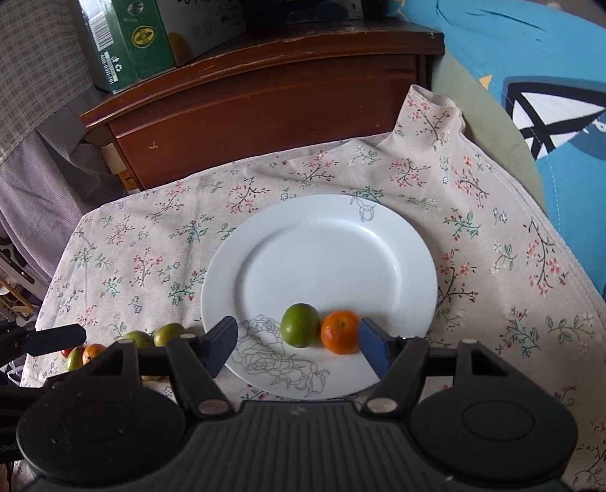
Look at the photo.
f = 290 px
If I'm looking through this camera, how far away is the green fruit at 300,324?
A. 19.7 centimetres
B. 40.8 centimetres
A
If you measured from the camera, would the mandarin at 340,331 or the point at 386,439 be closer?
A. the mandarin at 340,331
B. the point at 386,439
B
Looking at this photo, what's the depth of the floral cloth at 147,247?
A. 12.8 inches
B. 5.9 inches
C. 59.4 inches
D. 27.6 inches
A
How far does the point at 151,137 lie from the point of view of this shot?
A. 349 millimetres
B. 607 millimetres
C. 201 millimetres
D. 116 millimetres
A
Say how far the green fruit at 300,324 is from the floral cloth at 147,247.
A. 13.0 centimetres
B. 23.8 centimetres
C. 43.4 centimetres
B
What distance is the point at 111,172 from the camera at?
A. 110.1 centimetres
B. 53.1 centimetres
B
